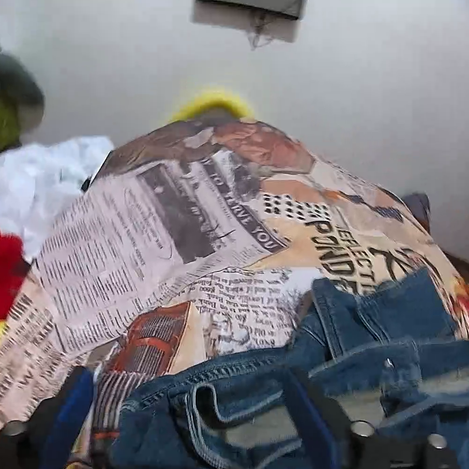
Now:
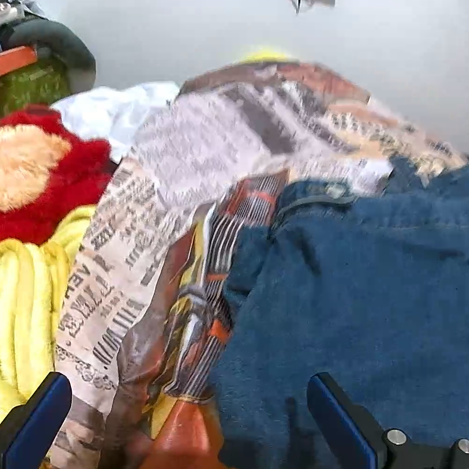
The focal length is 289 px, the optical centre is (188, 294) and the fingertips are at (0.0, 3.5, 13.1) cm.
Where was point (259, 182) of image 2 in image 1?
[154, 325]
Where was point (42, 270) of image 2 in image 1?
out of view
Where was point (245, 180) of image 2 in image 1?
[139, 322]
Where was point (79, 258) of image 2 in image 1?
out of view
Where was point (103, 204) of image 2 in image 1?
[2, 346]
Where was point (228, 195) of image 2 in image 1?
[117, 348]
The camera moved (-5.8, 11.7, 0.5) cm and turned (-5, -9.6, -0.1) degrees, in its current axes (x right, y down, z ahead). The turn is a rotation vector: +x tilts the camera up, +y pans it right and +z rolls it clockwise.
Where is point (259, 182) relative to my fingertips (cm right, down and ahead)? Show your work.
Same point in image 1: (154, 325)
Lens distortion: too large to triangulate
Estimated depth ≈ 26.4 cm
Right of the camera ≈ 7.0 cm
Down from the camera ≈ -11.1 cm
From the fingertips = (right, down, depth) − fingertips = (7.0, -11.1, 26.4) − (0.0, 3.5, 13.1) = (7.0, -14.6, 13.3) cm
Is that point where the fingertips would close? no
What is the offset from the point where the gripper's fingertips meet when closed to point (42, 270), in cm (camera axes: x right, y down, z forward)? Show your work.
Same point in image 1: out of view, so can't triangulate
Estimated depth ≈ 22.3 cm
Right of the camera ≈ -12.4 cm
Down from the camera ≈ -2.0 cm
From the fingertips = (right, down, depth) − fingertips = (-12.4, -2.0, 22.3) − (0.0, 3.5, 13.1) = (-12.4, -5.5, 9.2) cm
Is that point where the fingertips would close? no
